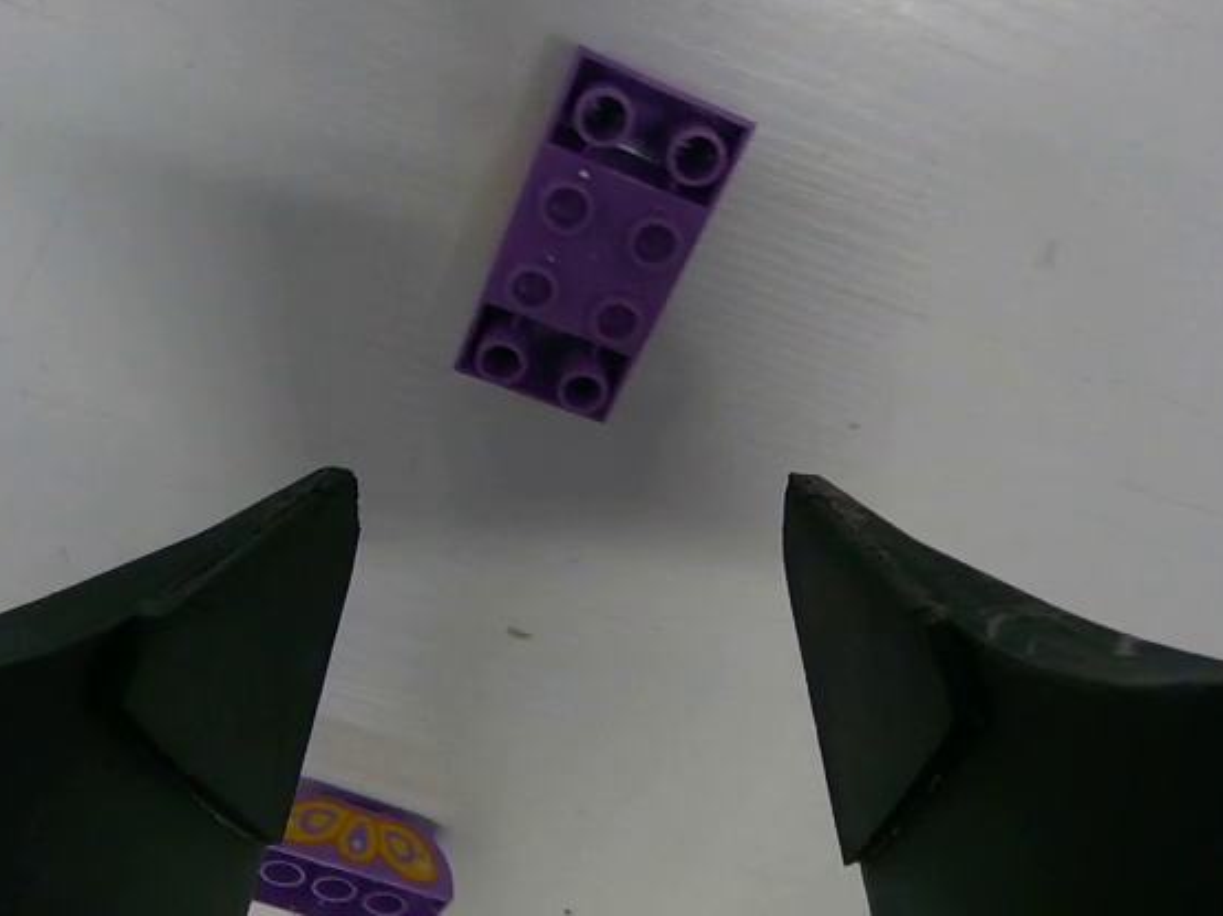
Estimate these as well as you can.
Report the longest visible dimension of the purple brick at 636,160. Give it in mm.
62 mm.

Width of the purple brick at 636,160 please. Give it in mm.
31 mm.

